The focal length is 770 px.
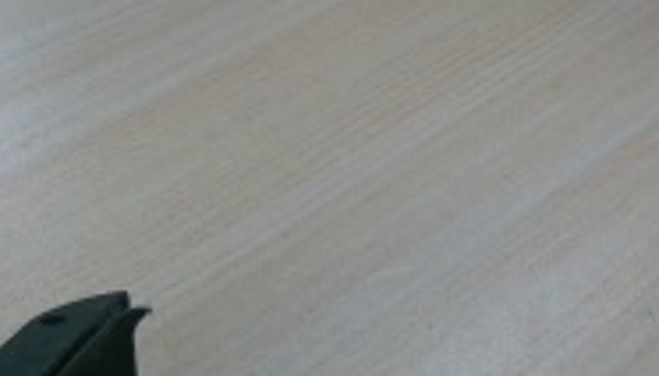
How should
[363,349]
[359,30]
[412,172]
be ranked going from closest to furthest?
[363,349]
[412,172]
[359,30]

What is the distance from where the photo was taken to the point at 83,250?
0.500ft

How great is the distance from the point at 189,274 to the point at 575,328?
72mm

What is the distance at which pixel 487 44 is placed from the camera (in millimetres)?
187

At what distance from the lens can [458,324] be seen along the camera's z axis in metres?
0.134

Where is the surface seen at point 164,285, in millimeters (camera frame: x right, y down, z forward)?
(-31, 19, 145)

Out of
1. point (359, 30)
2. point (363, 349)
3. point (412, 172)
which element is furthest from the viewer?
point (359, 30)

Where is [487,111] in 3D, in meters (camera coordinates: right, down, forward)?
(0.035, -0.017, 0.171)

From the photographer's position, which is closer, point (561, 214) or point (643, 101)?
point (561, 214)

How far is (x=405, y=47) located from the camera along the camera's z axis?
188 mm

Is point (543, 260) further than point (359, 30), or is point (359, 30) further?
point (359, 30)

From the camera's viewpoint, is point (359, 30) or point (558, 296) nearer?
point (558, 296)

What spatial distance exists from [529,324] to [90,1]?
143 mm

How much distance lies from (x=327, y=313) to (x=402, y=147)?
4.5 cm

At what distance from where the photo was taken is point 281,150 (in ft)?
0.548

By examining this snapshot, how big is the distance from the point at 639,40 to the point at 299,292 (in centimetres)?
10.6

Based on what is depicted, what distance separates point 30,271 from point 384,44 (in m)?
0.096

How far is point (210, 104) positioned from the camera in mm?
178

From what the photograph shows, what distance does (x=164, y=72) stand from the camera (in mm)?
187

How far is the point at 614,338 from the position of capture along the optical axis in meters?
0.130

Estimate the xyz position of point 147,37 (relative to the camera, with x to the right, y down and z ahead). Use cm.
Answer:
(-4.5, -3.6, 19.7)

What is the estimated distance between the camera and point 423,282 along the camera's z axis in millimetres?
141
